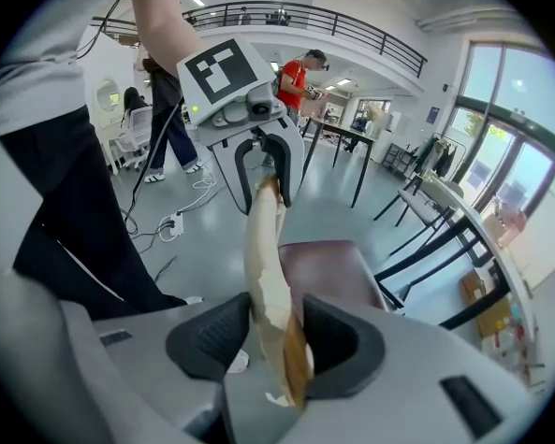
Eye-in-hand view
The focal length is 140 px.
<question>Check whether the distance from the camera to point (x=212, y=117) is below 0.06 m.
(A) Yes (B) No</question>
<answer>B</answer>
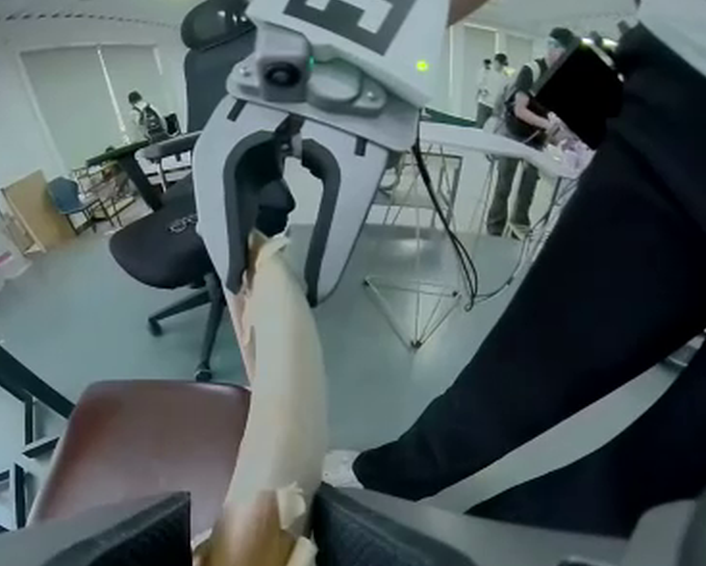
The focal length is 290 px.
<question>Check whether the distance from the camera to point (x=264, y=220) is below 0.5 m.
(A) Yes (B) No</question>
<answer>B</answer>
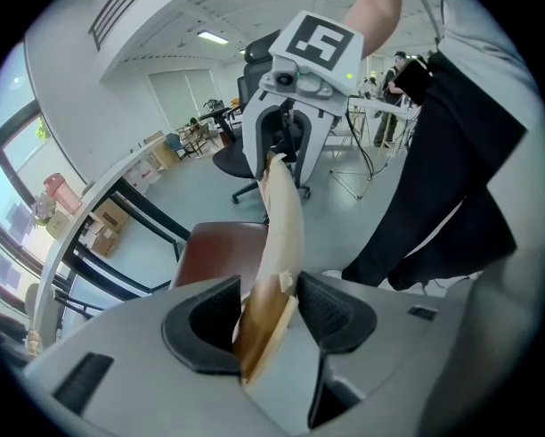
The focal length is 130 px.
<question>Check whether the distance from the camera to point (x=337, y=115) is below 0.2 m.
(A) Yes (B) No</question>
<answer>A</answer>
